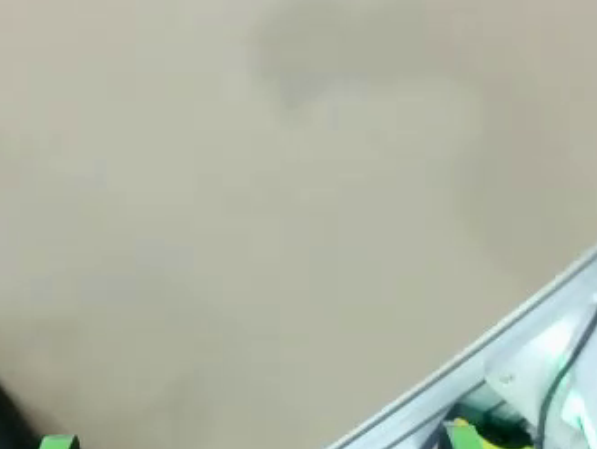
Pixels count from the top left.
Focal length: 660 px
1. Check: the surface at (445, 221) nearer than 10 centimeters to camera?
No.
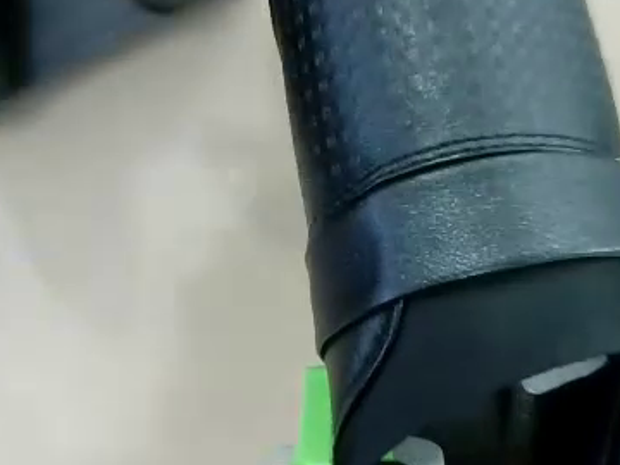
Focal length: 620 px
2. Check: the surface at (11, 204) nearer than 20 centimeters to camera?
No.
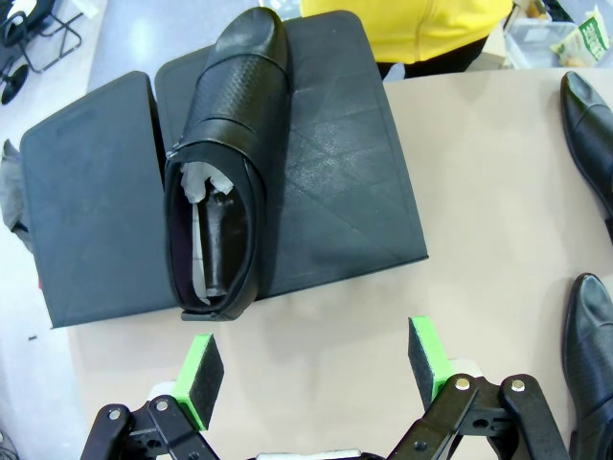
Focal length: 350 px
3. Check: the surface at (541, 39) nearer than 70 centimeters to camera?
No.
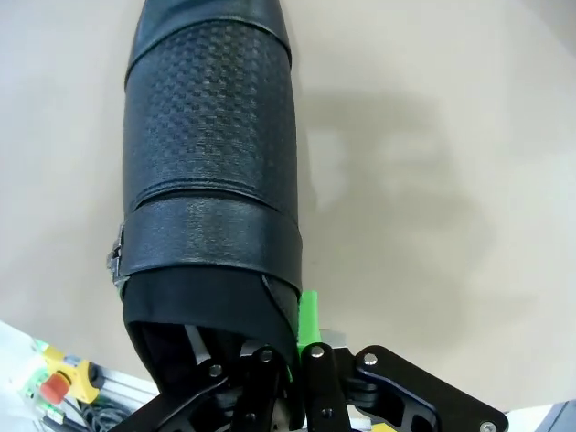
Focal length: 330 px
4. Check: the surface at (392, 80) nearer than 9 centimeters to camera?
No.
